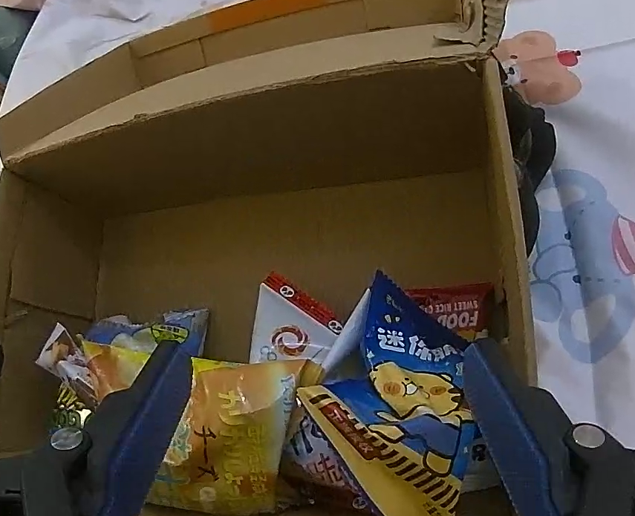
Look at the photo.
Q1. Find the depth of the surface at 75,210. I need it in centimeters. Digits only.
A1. 29.4

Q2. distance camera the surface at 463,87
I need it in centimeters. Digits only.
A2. 16.8

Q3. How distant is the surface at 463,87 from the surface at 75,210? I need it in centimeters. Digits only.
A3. 26.6

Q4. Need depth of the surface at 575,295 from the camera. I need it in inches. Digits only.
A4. 8.7

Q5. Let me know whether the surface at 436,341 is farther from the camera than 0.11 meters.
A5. Yes

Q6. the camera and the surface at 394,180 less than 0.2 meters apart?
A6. No

